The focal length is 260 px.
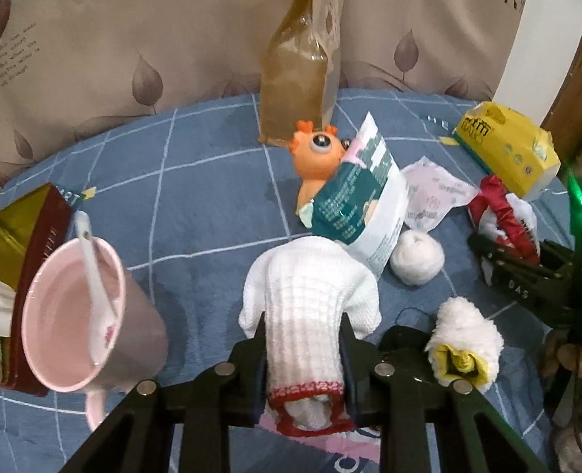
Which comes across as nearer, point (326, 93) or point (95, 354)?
point (95, 354)

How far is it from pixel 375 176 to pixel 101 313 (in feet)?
0.718

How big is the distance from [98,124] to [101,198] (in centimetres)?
19.0

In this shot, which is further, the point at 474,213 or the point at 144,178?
the point at 144,178

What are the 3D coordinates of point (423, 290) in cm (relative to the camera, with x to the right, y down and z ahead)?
(10.8, 4.4, 19.0)

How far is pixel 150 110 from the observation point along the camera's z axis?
35.2 centimetres

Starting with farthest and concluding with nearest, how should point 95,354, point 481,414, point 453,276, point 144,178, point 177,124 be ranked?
point 177,124
point 144,178
point 453,276
point 95,354
point 481,414

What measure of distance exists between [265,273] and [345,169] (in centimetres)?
9.1

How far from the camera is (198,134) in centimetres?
30.9

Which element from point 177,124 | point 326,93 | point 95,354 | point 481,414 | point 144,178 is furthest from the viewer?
point 177,124

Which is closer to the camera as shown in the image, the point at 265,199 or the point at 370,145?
the point at 370,145

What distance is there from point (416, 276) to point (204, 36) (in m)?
0.405

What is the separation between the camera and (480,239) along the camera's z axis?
0.201 meters

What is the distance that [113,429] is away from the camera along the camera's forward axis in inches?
1.71

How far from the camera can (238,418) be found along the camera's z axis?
0.060 meters

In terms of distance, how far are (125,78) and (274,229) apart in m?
0.349

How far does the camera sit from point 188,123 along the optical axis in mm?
326

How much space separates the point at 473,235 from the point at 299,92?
0.732 feet

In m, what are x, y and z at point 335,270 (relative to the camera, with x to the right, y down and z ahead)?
(0.019, 0.015, 0.111)

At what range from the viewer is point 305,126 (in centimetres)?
19.8

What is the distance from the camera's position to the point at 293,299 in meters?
0.100

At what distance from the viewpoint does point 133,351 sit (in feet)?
0.369

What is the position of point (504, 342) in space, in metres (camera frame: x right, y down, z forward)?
(0.185, 0.090, 0.156)
